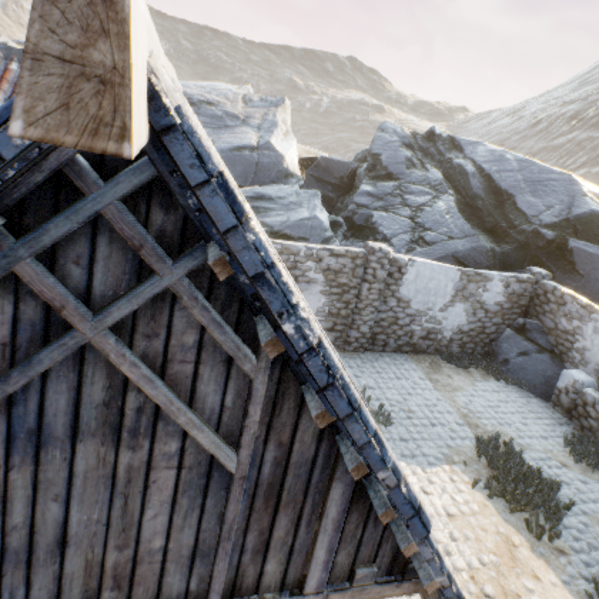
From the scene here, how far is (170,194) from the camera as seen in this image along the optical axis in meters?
1.98

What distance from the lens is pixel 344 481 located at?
2.80 meters

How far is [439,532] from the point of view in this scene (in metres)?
7.90

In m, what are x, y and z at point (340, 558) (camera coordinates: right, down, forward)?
(0.29, 1.66, 3.11)

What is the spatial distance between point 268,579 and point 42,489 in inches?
57.2

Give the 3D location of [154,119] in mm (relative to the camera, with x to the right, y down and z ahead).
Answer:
(-453, -580, 1465)

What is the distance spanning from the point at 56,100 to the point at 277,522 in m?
2.56

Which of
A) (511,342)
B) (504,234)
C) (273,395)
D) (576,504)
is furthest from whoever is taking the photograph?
(504,234)

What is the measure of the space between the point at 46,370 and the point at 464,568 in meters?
7.44

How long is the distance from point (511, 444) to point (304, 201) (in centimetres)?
1144

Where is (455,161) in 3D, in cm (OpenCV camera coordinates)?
(726, -641, 1993)

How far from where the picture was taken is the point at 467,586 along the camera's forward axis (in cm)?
703

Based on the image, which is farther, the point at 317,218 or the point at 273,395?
the point at 317,218

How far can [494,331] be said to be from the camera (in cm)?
1465

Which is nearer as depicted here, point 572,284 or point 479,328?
point 479,328

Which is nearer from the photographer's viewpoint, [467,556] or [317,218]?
[467,556]

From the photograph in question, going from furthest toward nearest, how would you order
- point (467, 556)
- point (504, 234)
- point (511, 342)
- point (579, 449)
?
point (504, 234)
point (511, 342)
point (579, 449)
point (467, 556)

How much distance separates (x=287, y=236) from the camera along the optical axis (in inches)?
626

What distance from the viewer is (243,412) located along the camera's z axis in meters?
2.50

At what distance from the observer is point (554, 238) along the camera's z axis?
1598 centimetres

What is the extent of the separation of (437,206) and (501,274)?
502 cm

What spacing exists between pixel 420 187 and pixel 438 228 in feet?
10.4

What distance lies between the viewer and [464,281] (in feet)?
44.7
